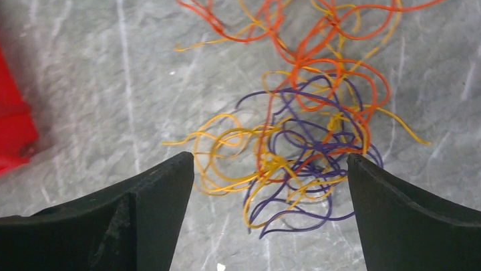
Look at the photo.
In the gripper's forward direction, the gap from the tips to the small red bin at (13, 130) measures 93 mm.
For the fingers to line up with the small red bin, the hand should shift 259 mm left.
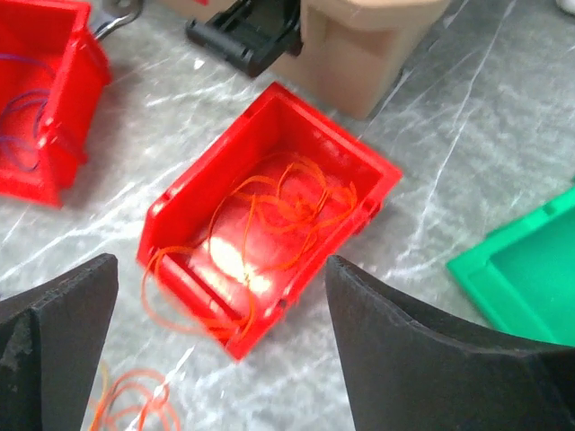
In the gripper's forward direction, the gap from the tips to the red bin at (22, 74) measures 304 mm.
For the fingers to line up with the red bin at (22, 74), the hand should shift 226 mm left.
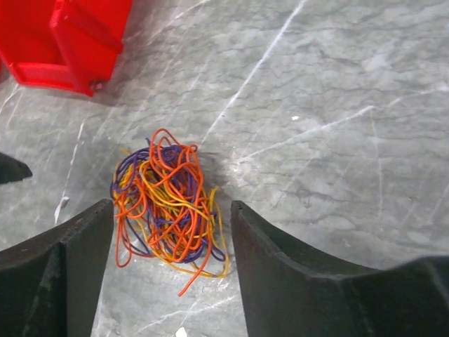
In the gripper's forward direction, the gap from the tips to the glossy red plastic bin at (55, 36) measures 157 mm.
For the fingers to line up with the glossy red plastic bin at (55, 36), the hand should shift 98 mm left.
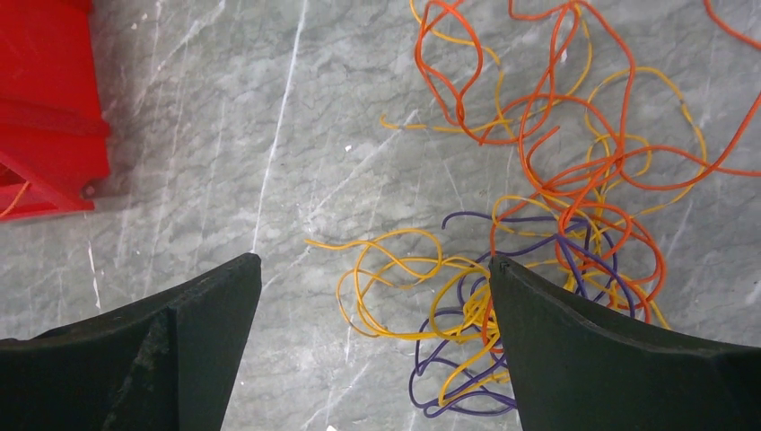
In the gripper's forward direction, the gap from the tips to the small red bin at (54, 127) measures 109 mm.
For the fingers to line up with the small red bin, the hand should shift 198 mm left.
